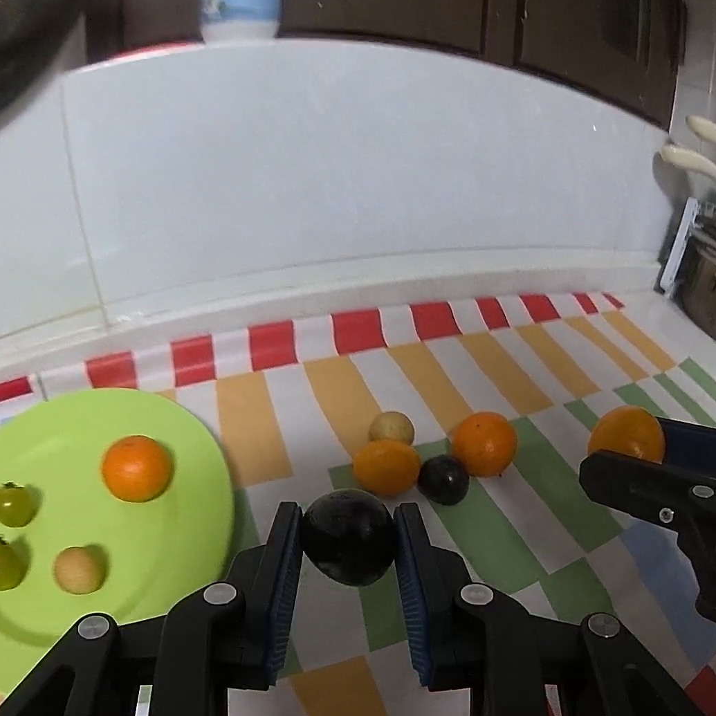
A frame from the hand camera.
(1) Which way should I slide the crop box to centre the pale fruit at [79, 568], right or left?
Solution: left
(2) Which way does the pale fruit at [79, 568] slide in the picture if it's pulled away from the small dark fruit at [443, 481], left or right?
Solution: left
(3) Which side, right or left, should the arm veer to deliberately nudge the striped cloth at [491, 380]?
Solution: right
